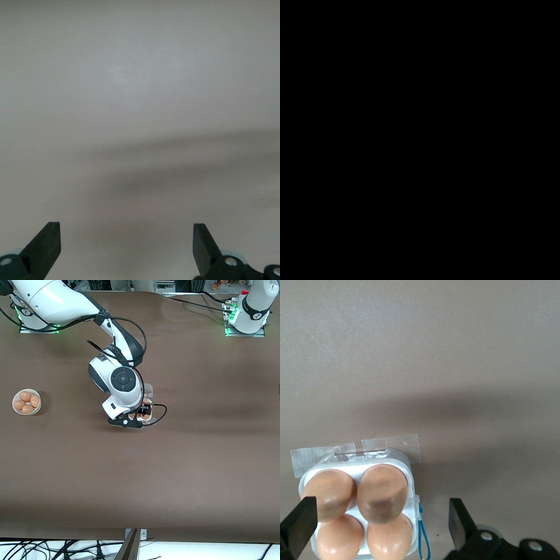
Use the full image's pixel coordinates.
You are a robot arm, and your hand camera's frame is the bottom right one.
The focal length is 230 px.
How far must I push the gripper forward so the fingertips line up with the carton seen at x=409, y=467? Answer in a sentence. The along-axis distance from the fingertips to the carton seen at x=409, y=467 works out to 58 mm.
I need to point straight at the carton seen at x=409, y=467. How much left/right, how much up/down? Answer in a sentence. The gripper is lined up with the carton seen at x=409, y=467 once it moves 20 mm to the right and 8 mm up.
